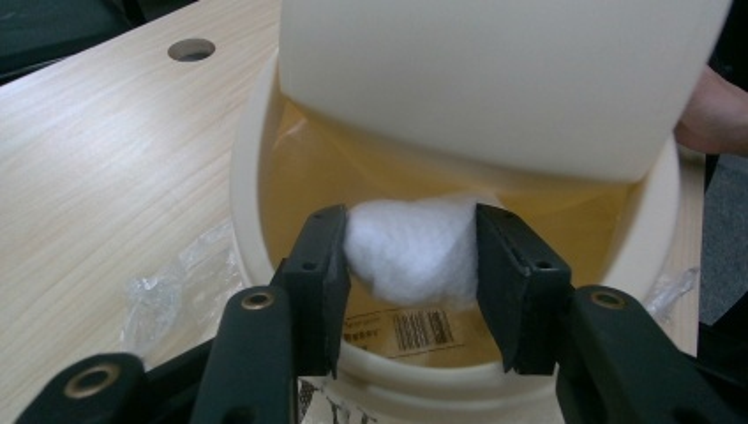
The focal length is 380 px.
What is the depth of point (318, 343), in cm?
7.4
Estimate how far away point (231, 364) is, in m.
0.055
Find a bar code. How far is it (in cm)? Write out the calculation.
Position in the image: (422, 325)
Edge pixels: (396, 332), (449, 325)
Size in pixels = √((449 - 396)² + (332 - 325)²) = 53 px
Actual size ≈ 3.4 cm
Depth = focal length × actual size / size in pixels = 380 × 3.4 / 53 = 24.4 cm
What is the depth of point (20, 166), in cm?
30.3
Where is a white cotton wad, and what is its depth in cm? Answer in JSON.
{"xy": [411, 249], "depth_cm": 9.4}
